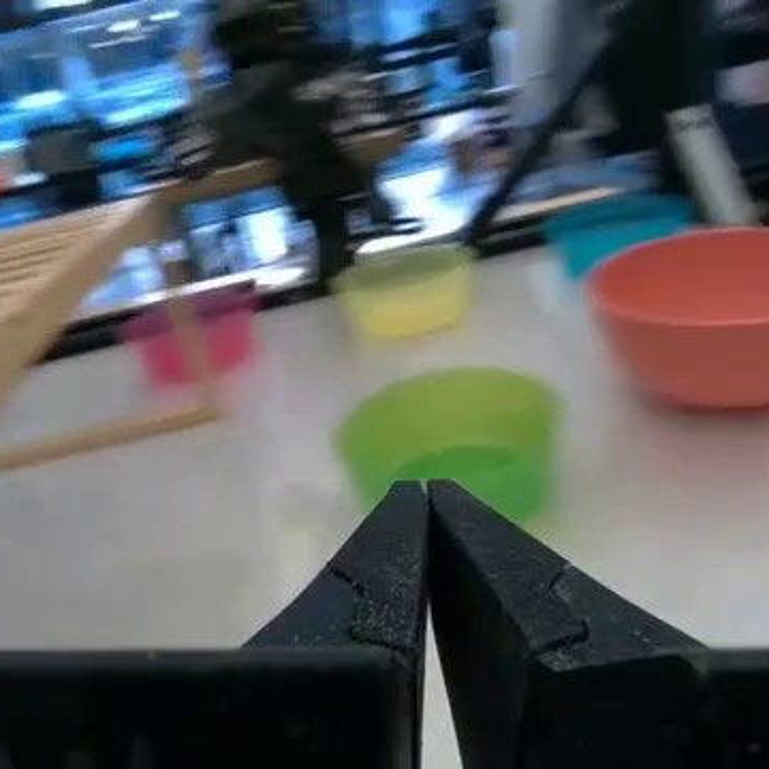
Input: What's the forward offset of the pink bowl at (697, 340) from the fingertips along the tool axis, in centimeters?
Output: Close to 26 cm.
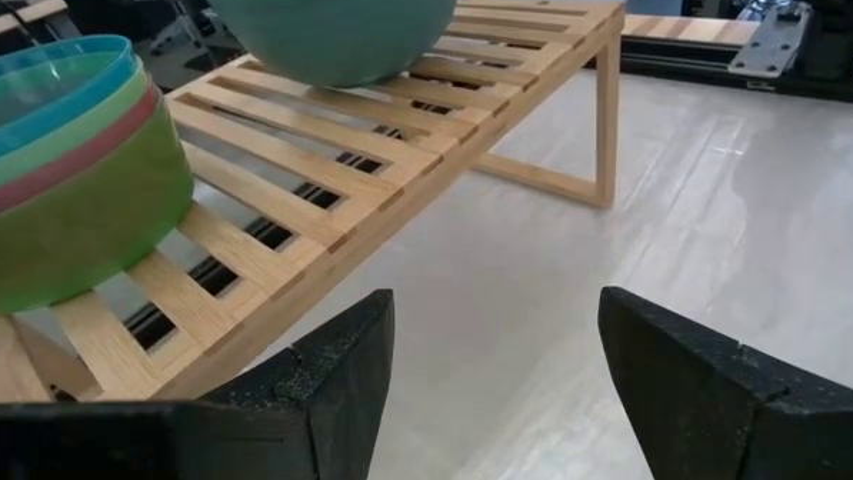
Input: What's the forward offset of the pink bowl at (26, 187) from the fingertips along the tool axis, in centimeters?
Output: Close to 5 cm.
